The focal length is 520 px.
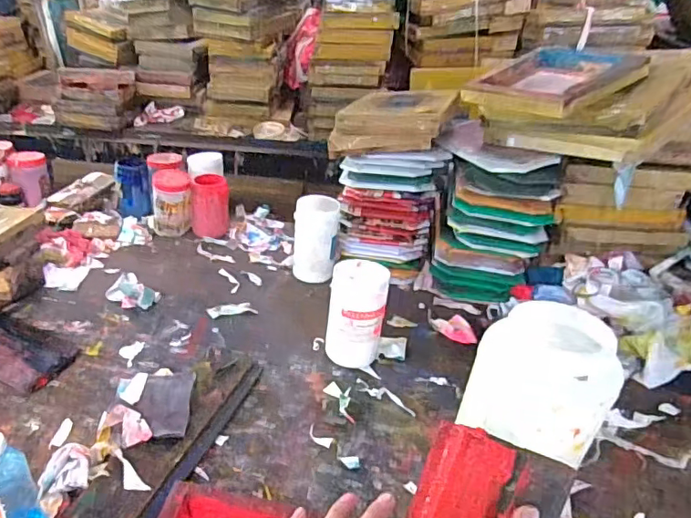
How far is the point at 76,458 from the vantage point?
2.084ft

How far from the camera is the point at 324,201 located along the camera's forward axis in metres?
1.157

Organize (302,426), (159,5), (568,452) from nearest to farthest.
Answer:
(568,452) → (302,426) → (159,5)

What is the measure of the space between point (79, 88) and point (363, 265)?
1.486m

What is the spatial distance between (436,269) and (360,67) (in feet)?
3.116

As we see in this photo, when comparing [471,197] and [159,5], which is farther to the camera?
[159,5]

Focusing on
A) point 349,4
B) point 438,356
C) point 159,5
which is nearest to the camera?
point 438,356

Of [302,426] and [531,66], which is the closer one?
[302,426]

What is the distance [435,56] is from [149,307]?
143.6cm

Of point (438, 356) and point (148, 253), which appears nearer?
point (438, 356)

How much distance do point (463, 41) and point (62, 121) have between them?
4.997 feet

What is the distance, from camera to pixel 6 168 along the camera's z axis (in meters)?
1.302

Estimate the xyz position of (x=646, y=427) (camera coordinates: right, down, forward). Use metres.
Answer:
(0.473, 0.277, 0.914)

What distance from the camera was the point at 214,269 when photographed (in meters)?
1.205

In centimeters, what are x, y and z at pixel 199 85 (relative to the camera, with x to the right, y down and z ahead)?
(-61.4, -70.7, 212.5)

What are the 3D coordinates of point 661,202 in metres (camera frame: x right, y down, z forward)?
(0.613, -0.102, 1.187)

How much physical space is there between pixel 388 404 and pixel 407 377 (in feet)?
0.293

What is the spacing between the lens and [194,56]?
2075 millimetres

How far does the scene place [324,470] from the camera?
736 millimetres

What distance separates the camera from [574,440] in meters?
0.675

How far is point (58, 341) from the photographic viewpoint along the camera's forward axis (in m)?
0.893

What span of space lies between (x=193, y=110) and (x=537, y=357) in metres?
1.861

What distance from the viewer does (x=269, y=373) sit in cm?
89.8
